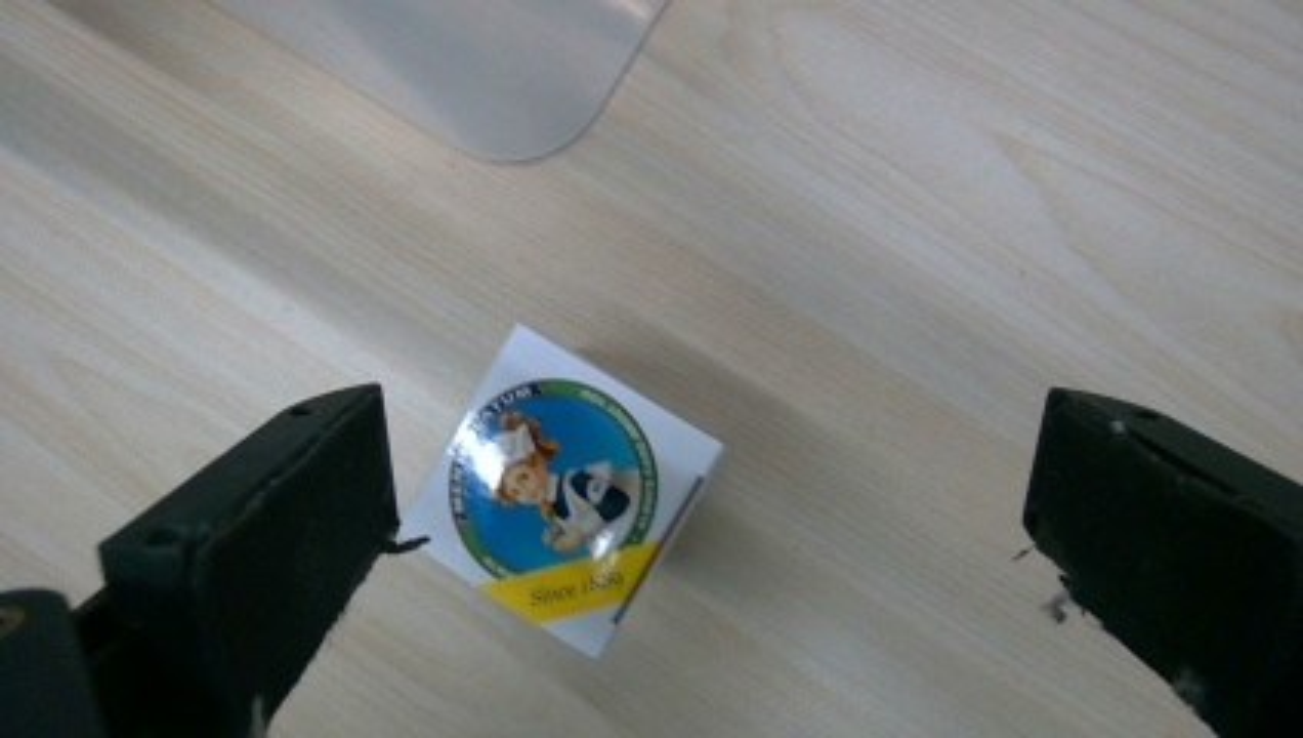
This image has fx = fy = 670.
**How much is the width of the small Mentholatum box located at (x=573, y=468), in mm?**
Best guess: 43 mm.

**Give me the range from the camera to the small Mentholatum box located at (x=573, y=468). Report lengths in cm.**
I'd say 11.9 cm.

